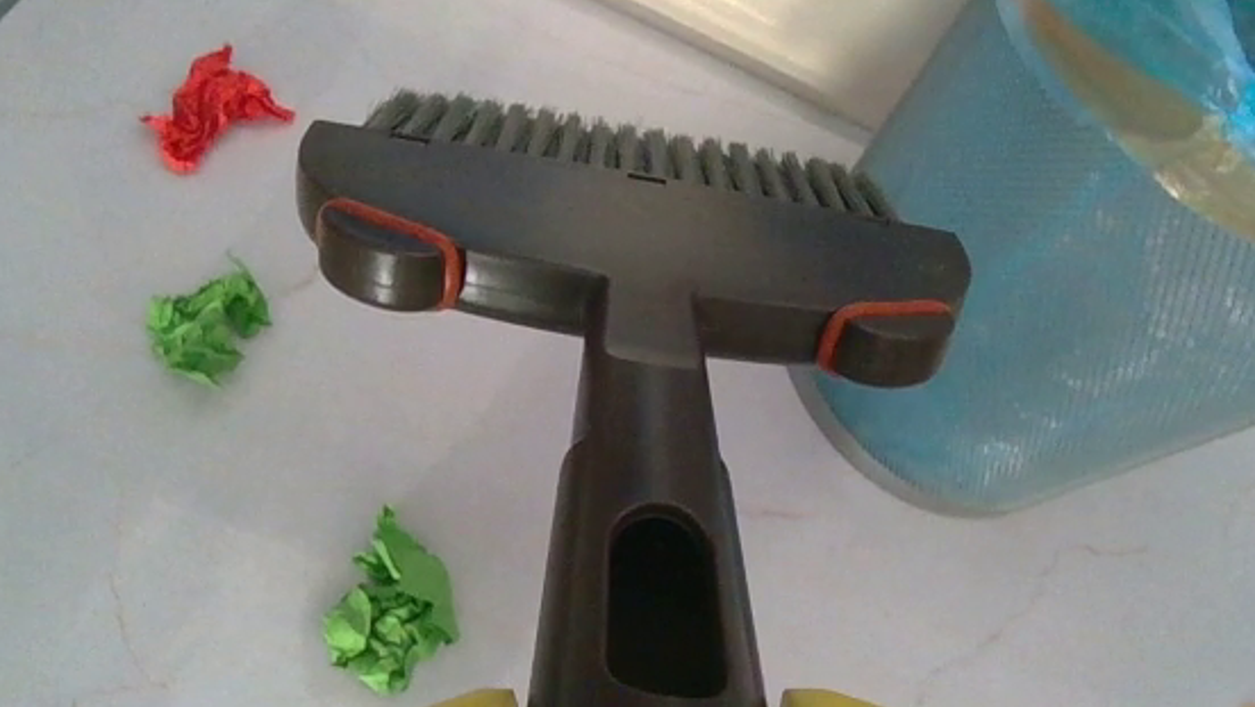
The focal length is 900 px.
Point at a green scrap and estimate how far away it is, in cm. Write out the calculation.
Location: (392, 621)
Edges: (359, 679), (431, 554)
Size in pixels = √((431 − 359)² + (679 − 554)²) = 144 px
Real size ≈ 5.7 cm
Depth = focal length × real size / size in pixels = 900 × 5.7 / 144 = 35.6 cm
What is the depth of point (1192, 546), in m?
0.553
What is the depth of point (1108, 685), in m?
0.489
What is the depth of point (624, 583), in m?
0.103
